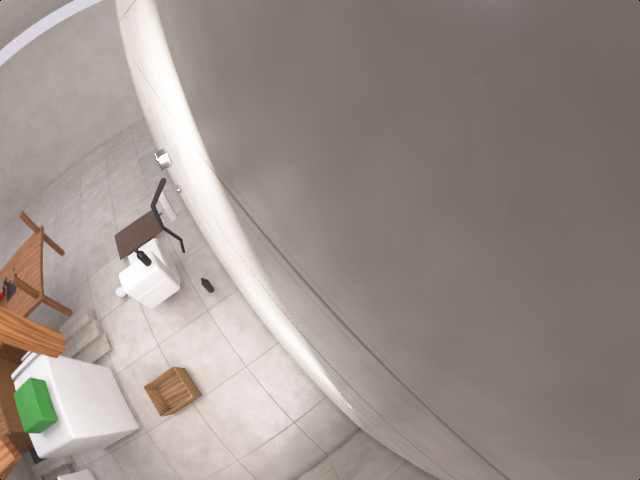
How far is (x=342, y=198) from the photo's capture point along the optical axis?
11.9cm

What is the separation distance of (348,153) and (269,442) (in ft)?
6.901

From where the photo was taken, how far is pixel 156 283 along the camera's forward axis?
1.425m

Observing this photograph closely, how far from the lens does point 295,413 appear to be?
5.053 feet

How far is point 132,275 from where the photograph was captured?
4.209 ft

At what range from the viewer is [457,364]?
4.42 inches

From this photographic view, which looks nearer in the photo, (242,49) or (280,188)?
(242,49)

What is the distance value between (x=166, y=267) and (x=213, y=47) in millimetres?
1865

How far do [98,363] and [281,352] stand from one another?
1.915 metres

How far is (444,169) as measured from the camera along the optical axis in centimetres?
6.7

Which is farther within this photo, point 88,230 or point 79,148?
point 79,148

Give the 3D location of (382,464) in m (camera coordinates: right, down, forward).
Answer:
(0.325, 1.168, 0.833)

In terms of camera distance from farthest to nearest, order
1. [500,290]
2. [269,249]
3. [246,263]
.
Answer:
[246,263] → [269,249] → [500,290]

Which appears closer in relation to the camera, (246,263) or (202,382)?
(246,263)

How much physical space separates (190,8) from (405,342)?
0.321m

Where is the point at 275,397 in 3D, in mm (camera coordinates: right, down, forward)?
(-351, 1242, 1595)

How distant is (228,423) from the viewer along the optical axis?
142.1cm

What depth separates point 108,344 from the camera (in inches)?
59.12

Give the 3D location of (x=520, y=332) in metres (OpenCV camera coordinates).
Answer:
(0.080, 0.037, 0.068)

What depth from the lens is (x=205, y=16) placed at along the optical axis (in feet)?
0.358

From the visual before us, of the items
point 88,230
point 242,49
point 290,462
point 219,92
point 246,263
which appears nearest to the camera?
point 242,49

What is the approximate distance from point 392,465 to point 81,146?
239.71 inches

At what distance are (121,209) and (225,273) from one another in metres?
1.853
